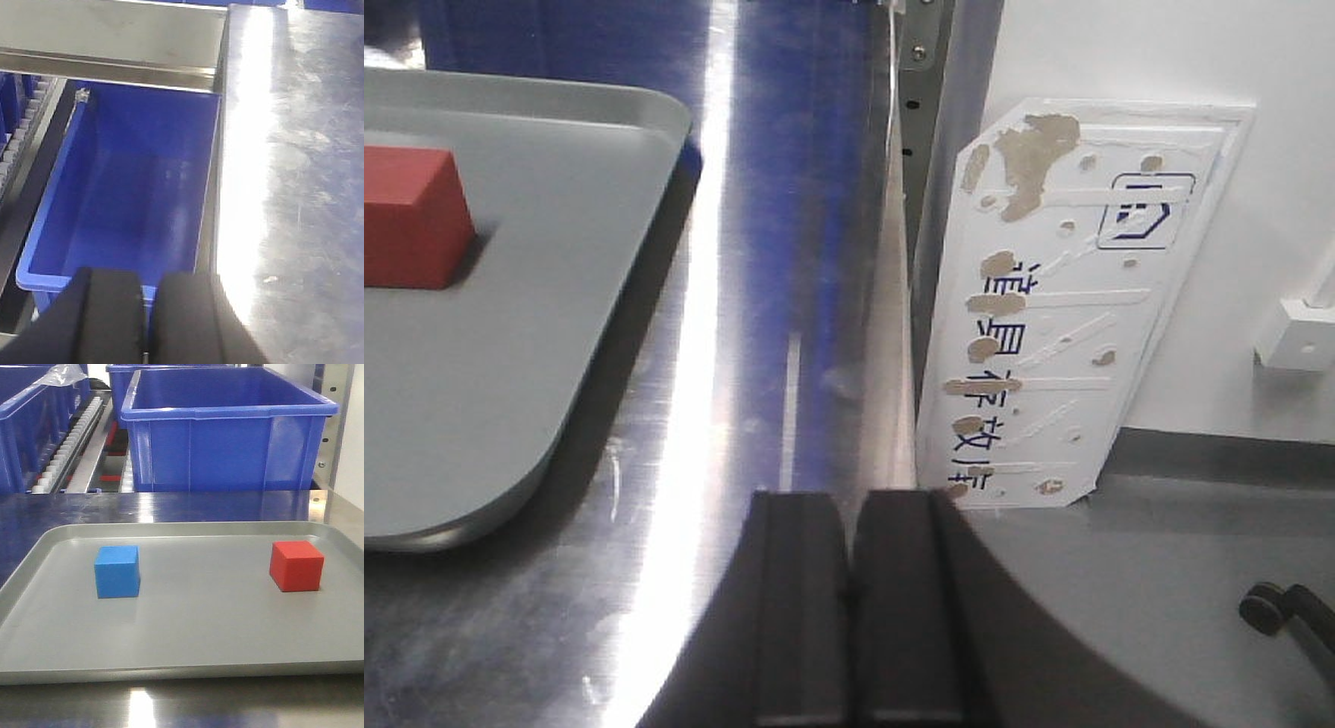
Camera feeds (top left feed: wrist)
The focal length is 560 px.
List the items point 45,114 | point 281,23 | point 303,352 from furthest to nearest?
point 45,114, point 281,23, point 303,352

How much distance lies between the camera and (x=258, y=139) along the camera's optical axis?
1.136 ft

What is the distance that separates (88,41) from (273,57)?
21.3cm

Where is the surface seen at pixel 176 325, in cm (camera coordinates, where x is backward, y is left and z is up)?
(-9.8, 0.1, -2.5)

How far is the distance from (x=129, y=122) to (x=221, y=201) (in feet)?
2.75

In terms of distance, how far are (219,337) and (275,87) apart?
325mm

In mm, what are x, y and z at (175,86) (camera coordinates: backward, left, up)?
(-599, 7, 103)

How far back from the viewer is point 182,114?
1.11 metres

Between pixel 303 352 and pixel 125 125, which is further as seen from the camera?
pixel 125 125

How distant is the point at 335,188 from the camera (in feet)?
1.04

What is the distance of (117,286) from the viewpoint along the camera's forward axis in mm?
112

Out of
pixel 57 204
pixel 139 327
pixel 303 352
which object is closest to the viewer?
pixel 139 327

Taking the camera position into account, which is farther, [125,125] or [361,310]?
[125,125]

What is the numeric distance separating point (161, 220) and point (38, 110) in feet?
1.41

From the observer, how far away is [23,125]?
121.6 cm

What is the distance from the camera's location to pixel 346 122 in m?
0.37

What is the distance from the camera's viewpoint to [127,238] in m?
1.00

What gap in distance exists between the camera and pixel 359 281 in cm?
26.6

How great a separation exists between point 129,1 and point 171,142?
0.63m

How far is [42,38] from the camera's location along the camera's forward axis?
1.855 ft

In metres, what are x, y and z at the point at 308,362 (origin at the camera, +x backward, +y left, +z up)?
(-0.229, -0.050, -0.072)

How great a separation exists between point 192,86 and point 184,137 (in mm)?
548
